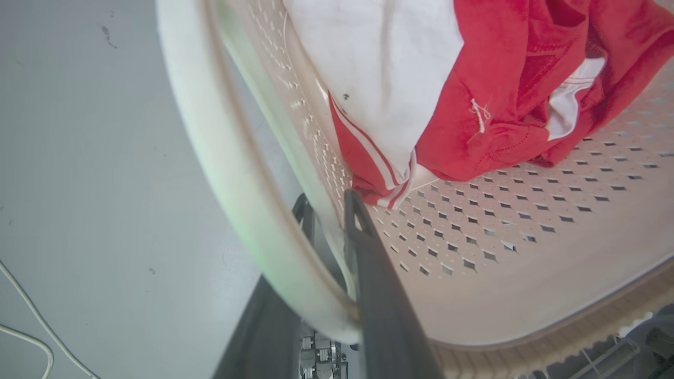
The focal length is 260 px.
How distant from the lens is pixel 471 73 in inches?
6.52
